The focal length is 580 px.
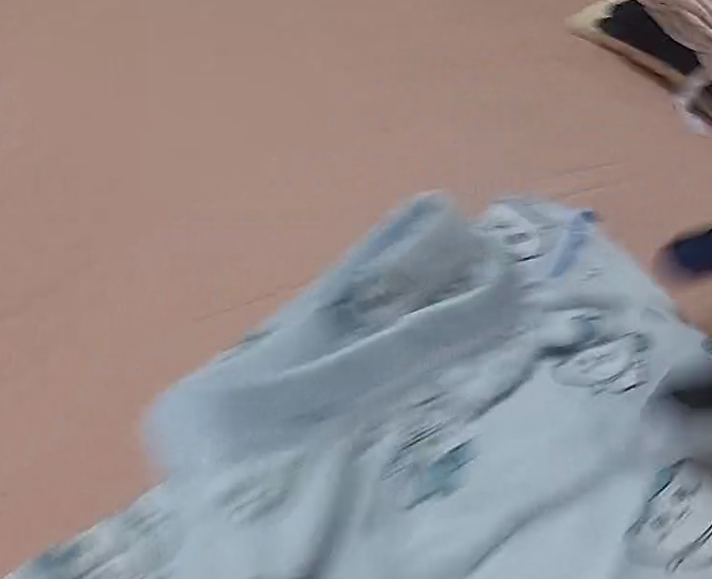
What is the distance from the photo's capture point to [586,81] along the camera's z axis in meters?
0.44

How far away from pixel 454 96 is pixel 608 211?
141mm

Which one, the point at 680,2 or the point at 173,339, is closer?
the point at 173,339

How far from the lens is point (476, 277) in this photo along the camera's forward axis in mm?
214

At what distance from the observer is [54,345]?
0.779ft

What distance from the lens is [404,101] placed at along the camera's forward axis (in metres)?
0.39

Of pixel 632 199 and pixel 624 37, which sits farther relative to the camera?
pixel 624 37

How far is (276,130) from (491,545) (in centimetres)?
27.8

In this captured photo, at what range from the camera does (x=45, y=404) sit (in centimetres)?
21.7

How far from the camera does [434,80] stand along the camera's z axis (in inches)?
16.28

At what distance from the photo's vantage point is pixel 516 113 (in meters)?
0.39

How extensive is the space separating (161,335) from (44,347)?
57 mm

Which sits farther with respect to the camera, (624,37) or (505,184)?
(624,37)

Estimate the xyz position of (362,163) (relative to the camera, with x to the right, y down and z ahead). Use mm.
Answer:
(4, -72, 330)

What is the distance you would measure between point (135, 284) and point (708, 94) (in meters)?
0.45

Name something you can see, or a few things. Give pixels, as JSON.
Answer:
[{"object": "printed garment", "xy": [415, 482]}, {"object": "bed", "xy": [178, 112]}]

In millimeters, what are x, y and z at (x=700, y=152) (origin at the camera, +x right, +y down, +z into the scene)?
(256, -121, 387)

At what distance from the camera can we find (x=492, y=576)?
152 mm
